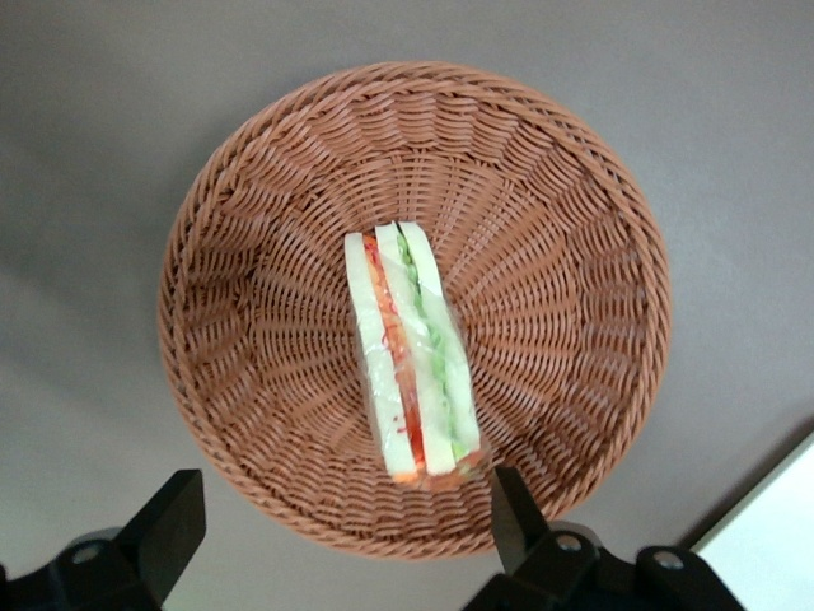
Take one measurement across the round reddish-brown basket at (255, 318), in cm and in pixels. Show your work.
Real span ≈ 28.7 cm
Opposite edges: (159, 311), (670, 311)
Apparent span = 670 - 159 = 511 px
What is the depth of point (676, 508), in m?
0.369
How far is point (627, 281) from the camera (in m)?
0.282
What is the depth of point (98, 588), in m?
0.090
